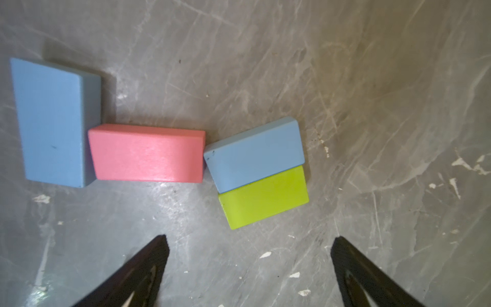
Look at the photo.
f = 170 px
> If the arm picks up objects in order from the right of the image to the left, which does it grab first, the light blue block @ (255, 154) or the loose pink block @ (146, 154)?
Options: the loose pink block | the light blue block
the light blue block
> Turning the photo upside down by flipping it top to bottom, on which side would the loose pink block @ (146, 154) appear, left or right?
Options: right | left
left
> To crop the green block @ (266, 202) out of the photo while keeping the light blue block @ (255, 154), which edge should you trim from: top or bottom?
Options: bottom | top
bottom
